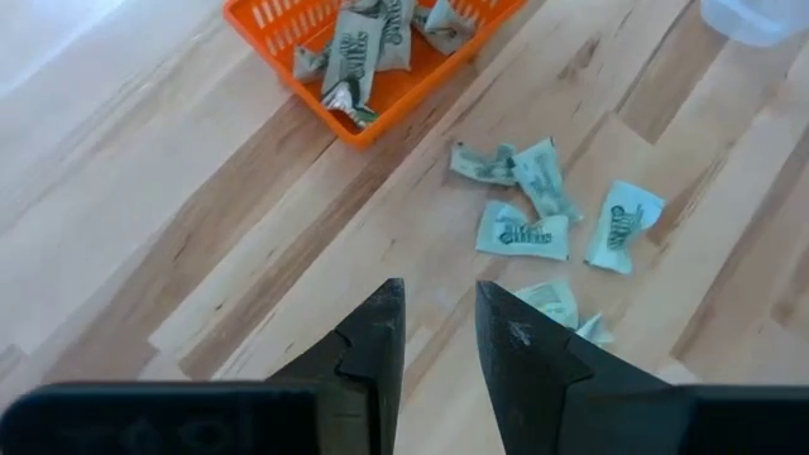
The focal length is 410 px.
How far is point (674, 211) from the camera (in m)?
0.295
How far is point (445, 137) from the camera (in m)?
0.287
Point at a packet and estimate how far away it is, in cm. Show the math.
Position in the image: (633, 206)
Edges: (602, 267), (641, 189)
Apparent size = sqrt((641 - 602)^2 + (267 - 189)^2) = 87 px
True size ≈ 6.1 cm
Depth = focal length * true size / apparent size = 410 * 6.1 / 87 = 28.7 cm
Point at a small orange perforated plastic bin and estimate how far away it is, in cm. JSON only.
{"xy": [279, 24], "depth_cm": 26.4}
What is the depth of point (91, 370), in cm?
23.4
